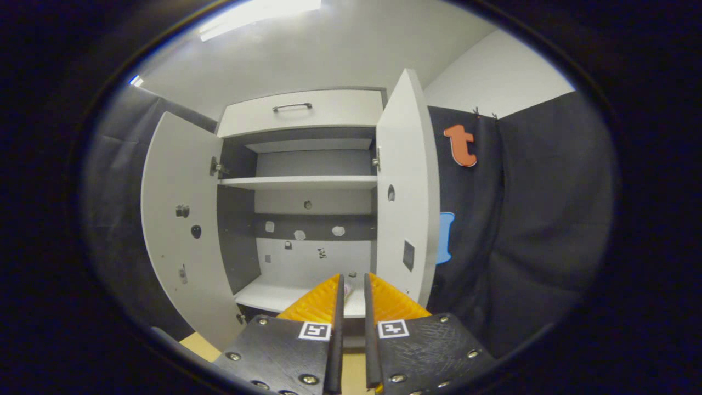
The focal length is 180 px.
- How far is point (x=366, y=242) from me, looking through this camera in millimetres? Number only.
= 717
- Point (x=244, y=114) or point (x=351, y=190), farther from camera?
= point (x=351, y=190)
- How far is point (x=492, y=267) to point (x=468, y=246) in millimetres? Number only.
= 227
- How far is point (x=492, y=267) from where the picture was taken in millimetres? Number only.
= 675
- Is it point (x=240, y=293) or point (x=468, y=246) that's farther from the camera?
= point (x=468, y=246)
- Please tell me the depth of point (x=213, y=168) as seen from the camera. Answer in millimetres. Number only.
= 415
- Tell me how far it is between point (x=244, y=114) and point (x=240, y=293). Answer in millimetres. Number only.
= 722
